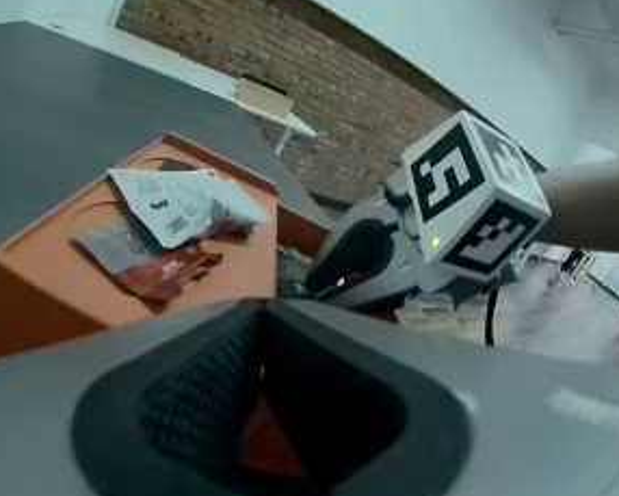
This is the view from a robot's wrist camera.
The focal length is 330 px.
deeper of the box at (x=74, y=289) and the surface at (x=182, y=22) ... the surface at (x=182, y=22)
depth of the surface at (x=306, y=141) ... 2.30 m
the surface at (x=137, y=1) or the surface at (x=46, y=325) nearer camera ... the surface at (x=46, y=325)
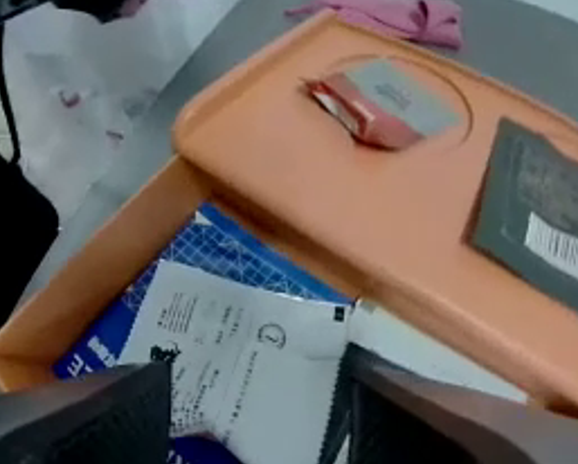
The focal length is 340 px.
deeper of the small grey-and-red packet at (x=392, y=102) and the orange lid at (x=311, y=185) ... the small grey-and-red packet
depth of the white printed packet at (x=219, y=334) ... 0.15 m
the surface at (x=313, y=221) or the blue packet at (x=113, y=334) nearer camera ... the surface at (x=313, y=221)
